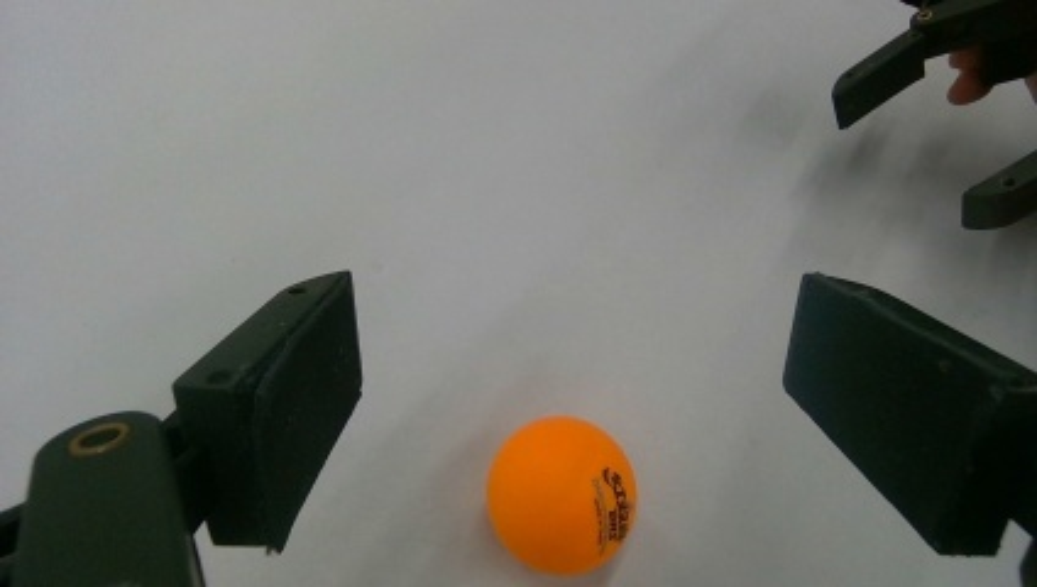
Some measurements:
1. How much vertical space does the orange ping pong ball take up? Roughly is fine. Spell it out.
four centimetres
